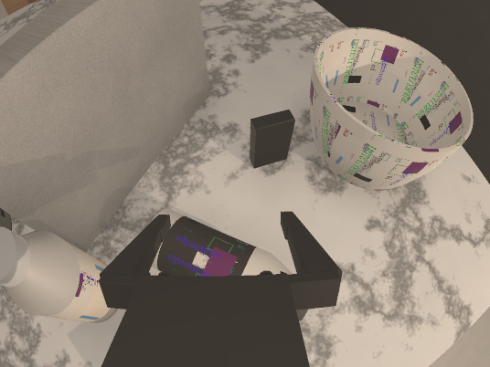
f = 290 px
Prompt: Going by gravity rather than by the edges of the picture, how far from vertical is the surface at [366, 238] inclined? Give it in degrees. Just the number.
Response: 90

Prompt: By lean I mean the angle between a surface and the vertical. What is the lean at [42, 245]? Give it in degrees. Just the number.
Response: 31

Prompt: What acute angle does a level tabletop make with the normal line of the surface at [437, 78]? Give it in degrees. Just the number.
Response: 4

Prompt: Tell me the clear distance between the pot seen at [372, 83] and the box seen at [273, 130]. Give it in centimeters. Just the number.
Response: 1.9

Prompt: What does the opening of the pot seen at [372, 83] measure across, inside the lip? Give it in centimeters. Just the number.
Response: 14.4

